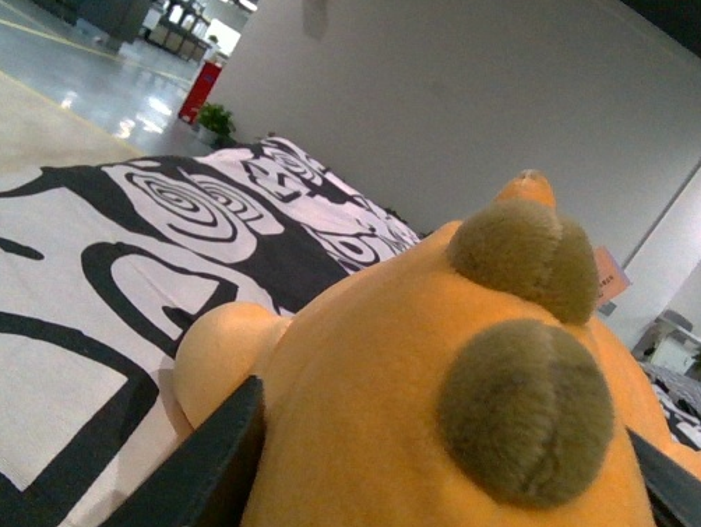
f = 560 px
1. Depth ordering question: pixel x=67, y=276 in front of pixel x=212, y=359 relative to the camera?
No
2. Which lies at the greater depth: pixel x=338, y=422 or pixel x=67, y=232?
pixel x=67, y=232
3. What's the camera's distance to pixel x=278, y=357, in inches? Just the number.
4.5
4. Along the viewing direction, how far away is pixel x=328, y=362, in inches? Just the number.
3.3
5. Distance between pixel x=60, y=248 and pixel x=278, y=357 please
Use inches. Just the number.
6.1
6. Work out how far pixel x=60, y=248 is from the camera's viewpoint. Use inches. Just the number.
8.9
